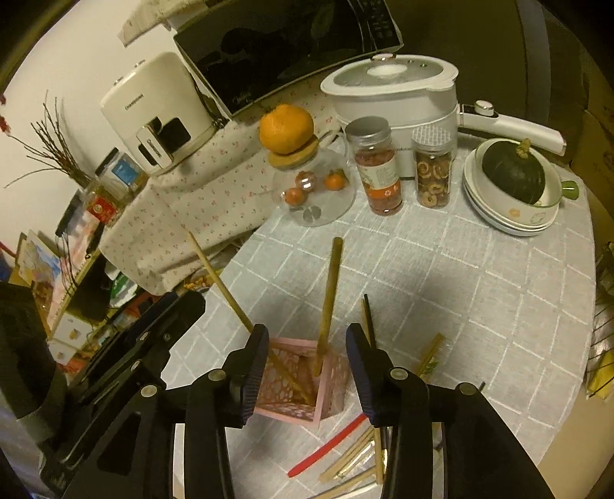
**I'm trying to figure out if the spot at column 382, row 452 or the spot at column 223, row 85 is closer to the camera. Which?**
The spot at column 382, row 452.

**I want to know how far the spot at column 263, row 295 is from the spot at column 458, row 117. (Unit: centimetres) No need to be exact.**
About 44 cm.

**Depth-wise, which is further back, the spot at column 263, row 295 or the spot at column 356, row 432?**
The spot at column 263, row 295.

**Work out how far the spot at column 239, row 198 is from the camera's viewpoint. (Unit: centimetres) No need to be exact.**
About 60 cm.

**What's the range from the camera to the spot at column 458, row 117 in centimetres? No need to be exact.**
About 27 cm.

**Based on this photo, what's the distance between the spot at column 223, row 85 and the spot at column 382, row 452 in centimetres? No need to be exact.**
About 64 cm.

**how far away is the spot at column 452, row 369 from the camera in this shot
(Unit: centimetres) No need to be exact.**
About 22 cm.

